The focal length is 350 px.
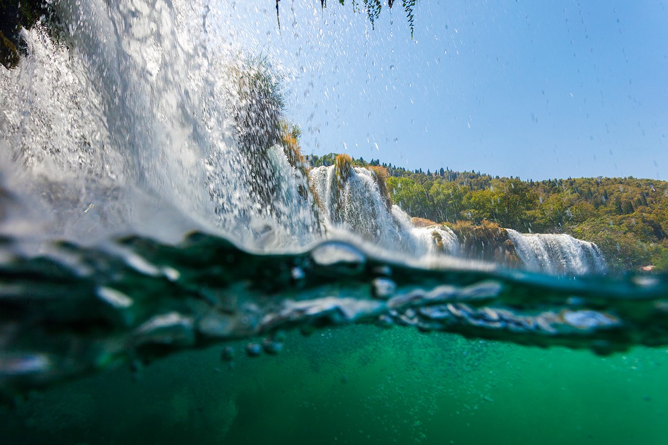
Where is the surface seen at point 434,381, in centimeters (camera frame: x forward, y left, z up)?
(476, -138, -219)

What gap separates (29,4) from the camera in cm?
733

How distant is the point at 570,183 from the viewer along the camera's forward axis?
33.3 m

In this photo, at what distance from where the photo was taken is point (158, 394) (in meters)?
3.72

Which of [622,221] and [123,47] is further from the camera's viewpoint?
[622,221]

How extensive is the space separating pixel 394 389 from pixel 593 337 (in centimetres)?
235

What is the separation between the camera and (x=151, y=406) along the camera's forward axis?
3.71 metres

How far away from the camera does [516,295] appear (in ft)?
9.89

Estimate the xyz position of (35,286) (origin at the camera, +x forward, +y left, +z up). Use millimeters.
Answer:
(1851, 1592, -343)

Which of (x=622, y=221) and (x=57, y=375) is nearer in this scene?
(x=57, y=375)

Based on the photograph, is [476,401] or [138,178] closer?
[476,401]

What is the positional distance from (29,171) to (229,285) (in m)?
5.88

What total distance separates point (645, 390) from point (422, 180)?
30.3 metres

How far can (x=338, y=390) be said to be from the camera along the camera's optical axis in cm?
423

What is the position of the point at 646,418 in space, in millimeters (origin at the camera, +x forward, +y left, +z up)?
(5305, -4785, -2995)

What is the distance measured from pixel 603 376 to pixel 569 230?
30157 mm

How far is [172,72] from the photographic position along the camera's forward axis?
7.61 metres

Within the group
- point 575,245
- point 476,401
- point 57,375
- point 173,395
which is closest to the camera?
point 57,375

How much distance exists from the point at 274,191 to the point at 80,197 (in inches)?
189

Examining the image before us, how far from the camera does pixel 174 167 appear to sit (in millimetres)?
7660

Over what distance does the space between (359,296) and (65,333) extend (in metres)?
1.95

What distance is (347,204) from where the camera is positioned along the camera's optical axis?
13820mm

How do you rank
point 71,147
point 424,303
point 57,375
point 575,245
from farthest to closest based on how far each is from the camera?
1. point 575,245
2. point 71,147
3. point 424,303
4. point 57,375
